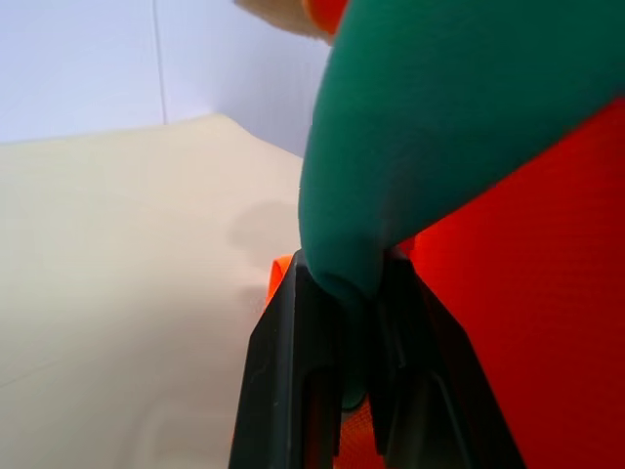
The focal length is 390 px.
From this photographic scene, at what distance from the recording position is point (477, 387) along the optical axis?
2.37 inches

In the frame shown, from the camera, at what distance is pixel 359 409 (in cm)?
7.5

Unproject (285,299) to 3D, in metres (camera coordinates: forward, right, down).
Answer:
(0.065, -0.004, 0.011)

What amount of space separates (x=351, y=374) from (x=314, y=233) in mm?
27

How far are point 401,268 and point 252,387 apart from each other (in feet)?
0.110

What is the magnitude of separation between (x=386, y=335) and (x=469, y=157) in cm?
3.2

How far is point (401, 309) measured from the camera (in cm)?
6.4

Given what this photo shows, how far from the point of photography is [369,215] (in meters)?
0.063

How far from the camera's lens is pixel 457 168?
64 mm

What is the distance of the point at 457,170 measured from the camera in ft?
0.212

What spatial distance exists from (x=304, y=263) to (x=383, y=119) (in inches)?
1.11

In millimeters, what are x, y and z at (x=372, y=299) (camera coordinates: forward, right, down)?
(68, 11, 11)

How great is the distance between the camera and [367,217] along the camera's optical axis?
63 millimetres

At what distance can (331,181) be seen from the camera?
61 mm

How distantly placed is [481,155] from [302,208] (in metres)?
0.031

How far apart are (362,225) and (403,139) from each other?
0.015 metres

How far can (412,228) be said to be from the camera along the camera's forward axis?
7.3 centimetres

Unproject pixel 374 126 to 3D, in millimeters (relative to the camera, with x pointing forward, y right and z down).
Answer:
(58, 10, -16)
